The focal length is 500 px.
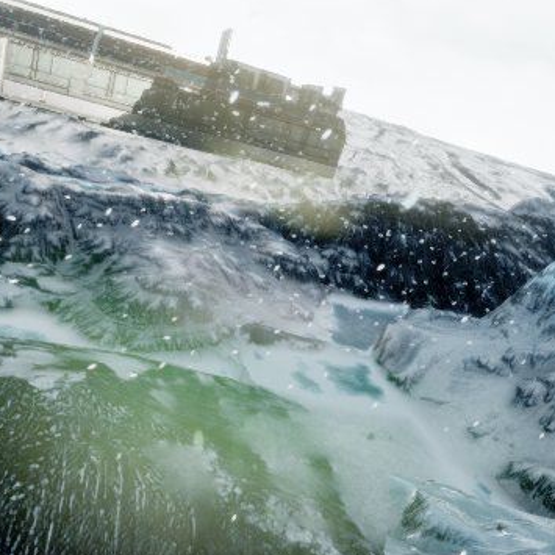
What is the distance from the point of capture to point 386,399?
32.9 ft

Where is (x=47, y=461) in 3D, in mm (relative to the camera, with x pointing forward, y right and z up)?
(4770, -2155, -1701)

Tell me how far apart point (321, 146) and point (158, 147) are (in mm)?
9461

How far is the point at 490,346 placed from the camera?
11.2m

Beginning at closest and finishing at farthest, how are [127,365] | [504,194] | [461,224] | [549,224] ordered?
1. [127,365]
2. [461,224]
3. [549,224]
4. [504,194]

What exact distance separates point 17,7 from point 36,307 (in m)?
23.1

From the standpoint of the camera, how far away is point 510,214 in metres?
22.6

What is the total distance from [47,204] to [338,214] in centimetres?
957

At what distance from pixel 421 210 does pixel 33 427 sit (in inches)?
620

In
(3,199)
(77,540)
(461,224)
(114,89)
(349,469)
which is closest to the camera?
(77,540)

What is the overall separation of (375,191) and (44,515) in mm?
28945

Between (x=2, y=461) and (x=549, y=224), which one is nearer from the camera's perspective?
(x=2, y=461)

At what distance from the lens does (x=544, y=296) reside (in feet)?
38.3

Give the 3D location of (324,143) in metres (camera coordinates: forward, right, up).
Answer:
(28.36, 2.67, 7.84)

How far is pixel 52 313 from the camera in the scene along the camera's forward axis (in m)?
8.95

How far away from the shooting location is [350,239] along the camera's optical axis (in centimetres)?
1633

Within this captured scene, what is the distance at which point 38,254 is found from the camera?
989 cm

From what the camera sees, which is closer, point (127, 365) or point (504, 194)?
point (127, 365)

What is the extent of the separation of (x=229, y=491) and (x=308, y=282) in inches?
335

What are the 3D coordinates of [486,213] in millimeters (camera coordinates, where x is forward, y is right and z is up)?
(21803, 9059, 2875)

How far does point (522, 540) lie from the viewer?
6016mm

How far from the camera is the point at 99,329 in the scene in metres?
8.72
